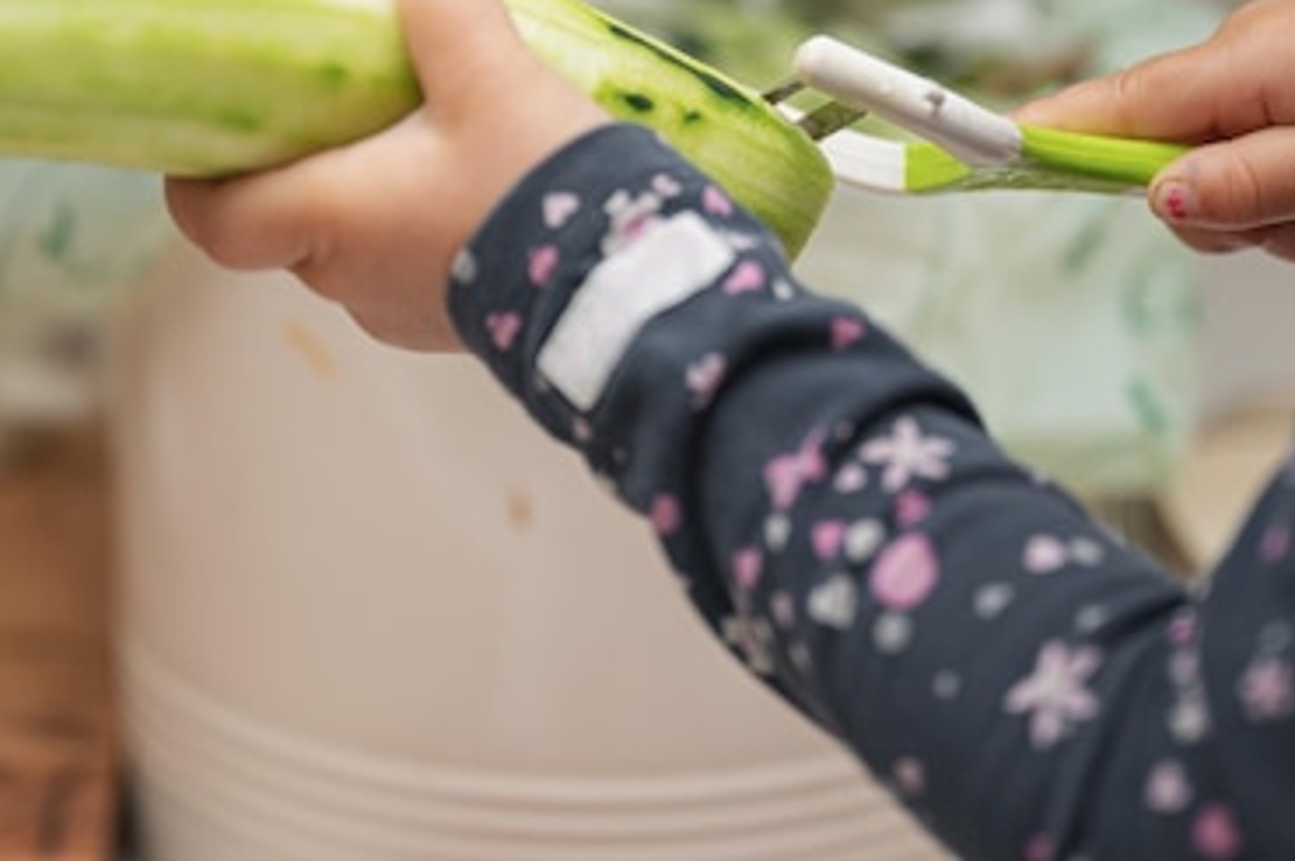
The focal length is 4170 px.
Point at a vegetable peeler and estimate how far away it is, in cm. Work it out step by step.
Pixel: (946, 134)
Edges: (764, 92), (1149, 180)
Apparent size = sqrt((1149 - 764)^2 + (180 - 92)^2) = 395 px
Real size: about 9.1 cm
Depth = focal length * real size / apparent size = 4170 * 9.1 / 395 = 96.1 cm
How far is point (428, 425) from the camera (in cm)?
131.1
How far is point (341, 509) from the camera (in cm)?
133.3
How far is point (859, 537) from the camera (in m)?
0.882
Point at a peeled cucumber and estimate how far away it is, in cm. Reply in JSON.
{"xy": [187, 33], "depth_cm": 89.9}
